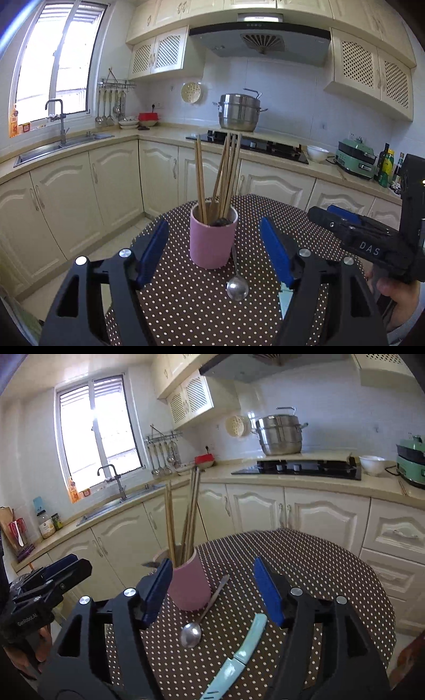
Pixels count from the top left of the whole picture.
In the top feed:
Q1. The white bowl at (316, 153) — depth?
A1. about 31.0 inches

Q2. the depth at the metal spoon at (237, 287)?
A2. about 9.2 inches

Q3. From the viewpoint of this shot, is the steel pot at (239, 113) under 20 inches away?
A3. no

